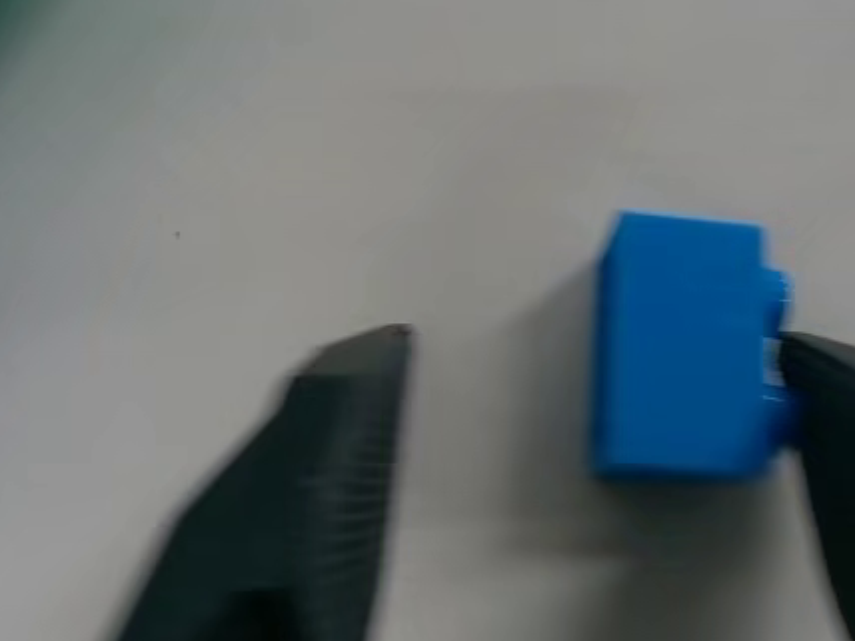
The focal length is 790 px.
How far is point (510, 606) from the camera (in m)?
0.099
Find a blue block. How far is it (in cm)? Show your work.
Location: (692, 302)
Edge pixels: (689, 477), (694, 217)
Size in the image = sqrt((694 - 689)^2 + (477 - 217)^2) = 260 px
Physical size ≈ 3.3 cm
Distance = focal length * physical size / size in the image = 790 * 3.3 / 260 = 10.0 cm
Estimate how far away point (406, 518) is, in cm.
10.3
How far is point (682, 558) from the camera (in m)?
0.099
